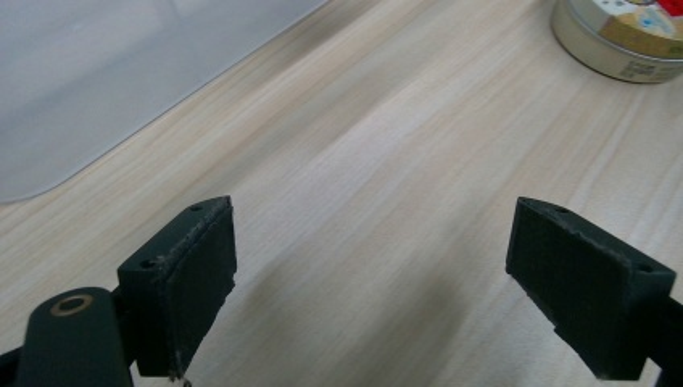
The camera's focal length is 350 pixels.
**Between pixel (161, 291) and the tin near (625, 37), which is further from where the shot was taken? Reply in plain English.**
The tin near (625, 37) is further.

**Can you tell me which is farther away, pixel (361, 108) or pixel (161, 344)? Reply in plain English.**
I think pixel (361, 108).

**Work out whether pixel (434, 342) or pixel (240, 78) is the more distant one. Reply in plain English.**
That would be pixel (240, 78).

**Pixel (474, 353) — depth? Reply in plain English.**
Looks like 11.2 cm.

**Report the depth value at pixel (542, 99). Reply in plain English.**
Its depth is about 15.8 cm.

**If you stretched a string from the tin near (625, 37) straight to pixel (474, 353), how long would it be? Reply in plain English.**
About 14.4 cm.

